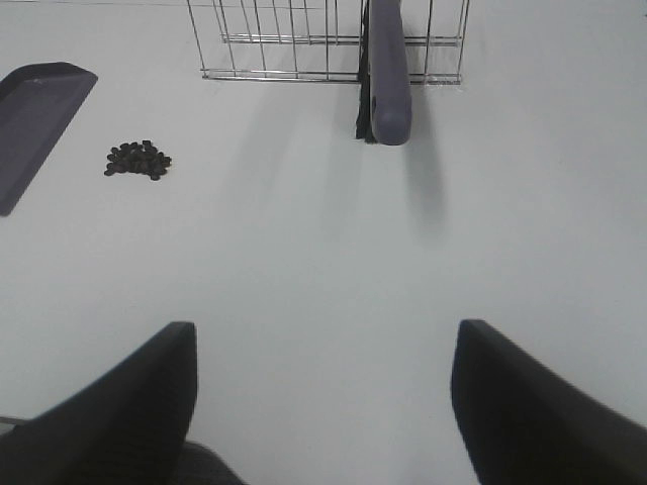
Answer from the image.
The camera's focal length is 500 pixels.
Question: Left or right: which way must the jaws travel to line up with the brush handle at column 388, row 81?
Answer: Right

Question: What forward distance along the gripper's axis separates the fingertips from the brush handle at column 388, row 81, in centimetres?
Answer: 25.4 cm

